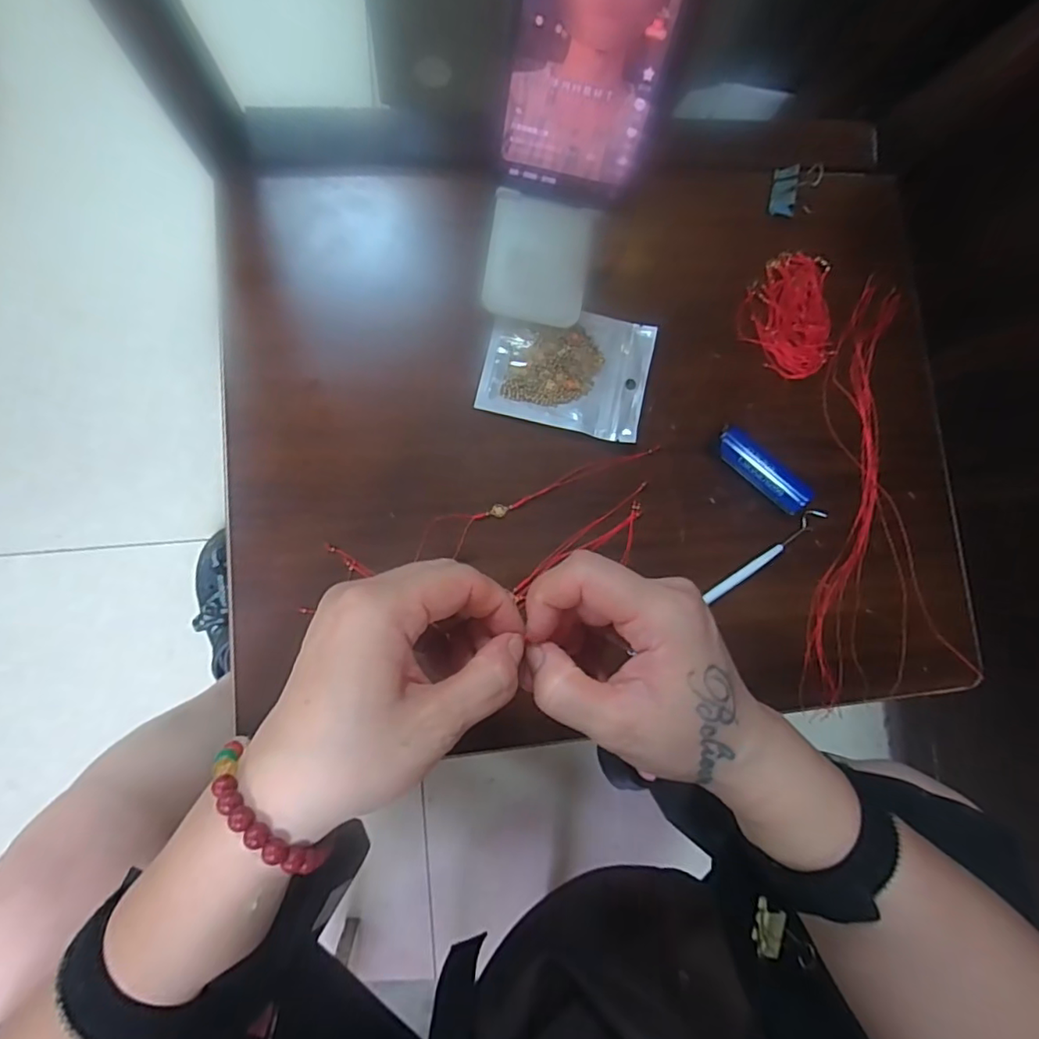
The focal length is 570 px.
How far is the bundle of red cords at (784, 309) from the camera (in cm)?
39.6
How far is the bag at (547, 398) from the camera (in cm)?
37.4
